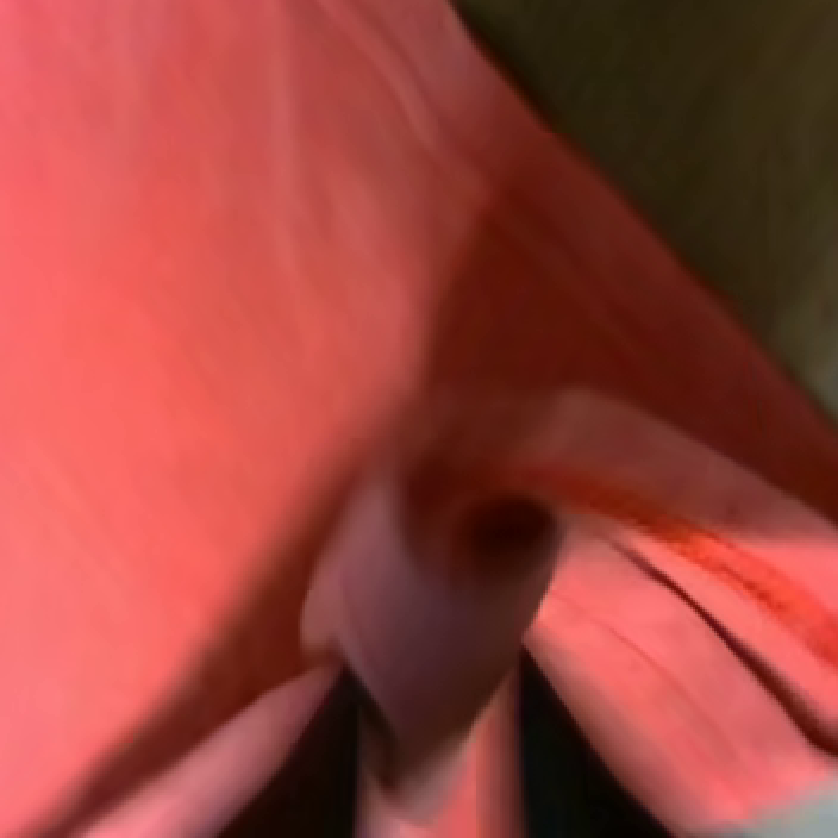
1. Check: the T-shirt near (34,336) lies to the left of the end effector?
yes
2. Ignoring left-right and up-down, how far ahead of the fingers along the gripper's pointing direction is the T-shirt near (34,336)?
around 13.5 centimeters
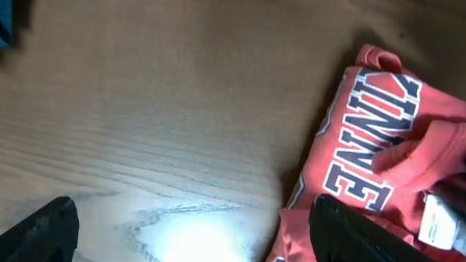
3. Check: the shirt near (380,156) lies to the left of the end effector?
no
4. Ignoring left-right and up-down, how far ahead of the fingers along the gripper's pointing direction is the shirt near (380,156)?
around 11.4 centimeters
